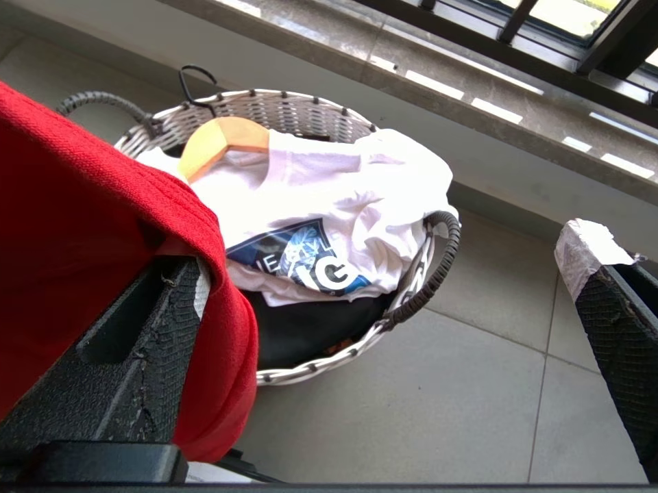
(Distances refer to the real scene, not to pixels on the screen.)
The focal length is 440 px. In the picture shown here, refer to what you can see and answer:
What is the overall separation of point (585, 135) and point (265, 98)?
0.518 meters

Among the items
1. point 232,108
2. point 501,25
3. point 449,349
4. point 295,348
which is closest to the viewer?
point 295,348

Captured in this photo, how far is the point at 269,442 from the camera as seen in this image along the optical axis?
2.365ft

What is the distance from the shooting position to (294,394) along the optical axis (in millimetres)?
756

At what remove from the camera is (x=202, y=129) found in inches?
20.98

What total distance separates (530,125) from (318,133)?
346 millimetres

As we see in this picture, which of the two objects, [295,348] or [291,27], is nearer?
[295,348]

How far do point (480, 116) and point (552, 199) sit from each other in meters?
0.245

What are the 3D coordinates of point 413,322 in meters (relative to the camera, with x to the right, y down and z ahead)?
(0.160, 0.143, 0.834)

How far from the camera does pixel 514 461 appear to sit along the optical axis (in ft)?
2.482

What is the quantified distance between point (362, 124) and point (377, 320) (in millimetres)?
251

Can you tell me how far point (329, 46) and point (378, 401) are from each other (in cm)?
58.9

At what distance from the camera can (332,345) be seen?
0.478 meters

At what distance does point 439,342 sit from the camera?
0.823 metres

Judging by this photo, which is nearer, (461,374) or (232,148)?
(232,148)

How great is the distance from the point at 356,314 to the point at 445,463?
16.84 inches

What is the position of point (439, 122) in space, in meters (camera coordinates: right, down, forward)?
(0.185, -0.207, 0.733)

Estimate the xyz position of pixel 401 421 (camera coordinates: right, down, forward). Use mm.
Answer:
(126, 302, 759)

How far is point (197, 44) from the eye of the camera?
0.783 m

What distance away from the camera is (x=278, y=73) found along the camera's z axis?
2.528ft

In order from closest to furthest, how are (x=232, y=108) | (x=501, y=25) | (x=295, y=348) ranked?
(x=295, y=348)
(x=232, y=108)
(x=501, y=25)

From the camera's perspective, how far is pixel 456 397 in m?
0.787

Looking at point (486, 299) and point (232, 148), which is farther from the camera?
point (486, 299)
